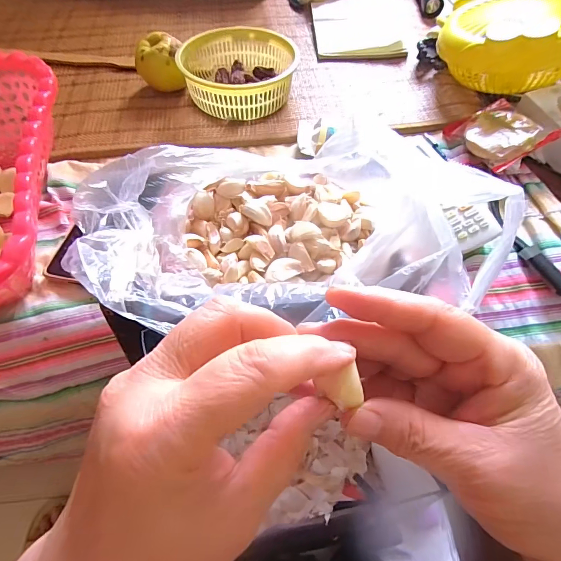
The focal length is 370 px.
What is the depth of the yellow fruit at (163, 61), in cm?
49.0
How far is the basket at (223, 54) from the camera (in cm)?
49.6
